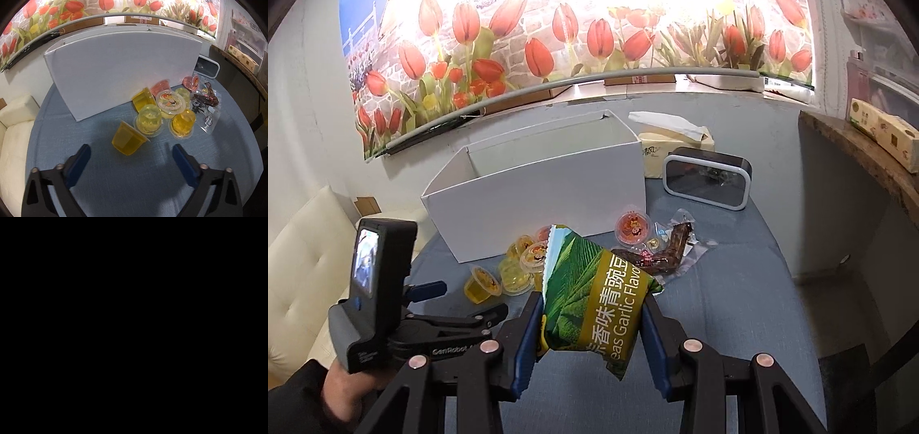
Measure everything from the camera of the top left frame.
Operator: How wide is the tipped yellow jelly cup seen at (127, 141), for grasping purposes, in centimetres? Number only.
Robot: 3.3
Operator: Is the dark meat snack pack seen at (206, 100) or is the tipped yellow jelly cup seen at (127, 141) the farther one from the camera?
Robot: dark meat snack pack
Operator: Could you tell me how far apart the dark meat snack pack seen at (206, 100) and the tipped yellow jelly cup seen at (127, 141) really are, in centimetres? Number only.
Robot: 18.4
